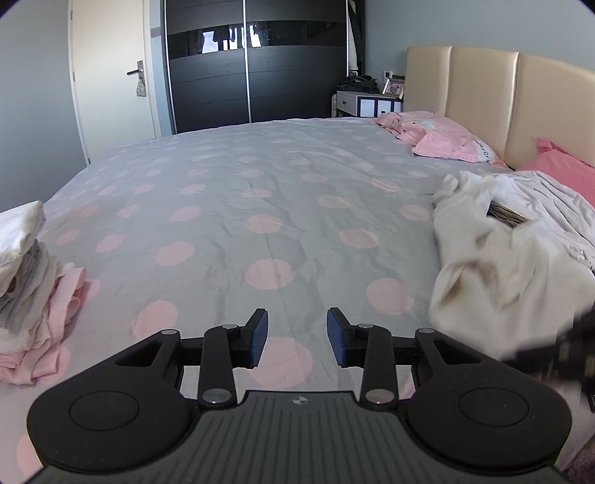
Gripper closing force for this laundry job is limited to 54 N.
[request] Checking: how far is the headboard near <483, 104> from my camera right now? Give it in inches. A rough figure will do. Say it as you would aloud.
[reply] thirty-seven inches
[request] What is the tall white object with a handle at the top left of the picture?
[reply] It is a door.
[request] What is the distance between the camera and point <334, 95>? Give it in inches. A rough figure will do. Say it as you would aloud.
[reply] eighty-two inches
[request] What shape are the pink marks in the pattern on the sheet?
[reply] They are round dots.
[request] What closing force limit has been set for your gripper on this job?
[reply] The gripper's closing force is limited to 54 N.
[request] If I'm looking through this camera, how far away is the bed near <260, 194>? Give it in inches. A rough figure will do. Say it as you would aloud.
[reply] twenty-six inches
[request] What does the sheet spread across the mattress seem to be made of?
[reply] It seems to be made of woven fabric, such as cotton.
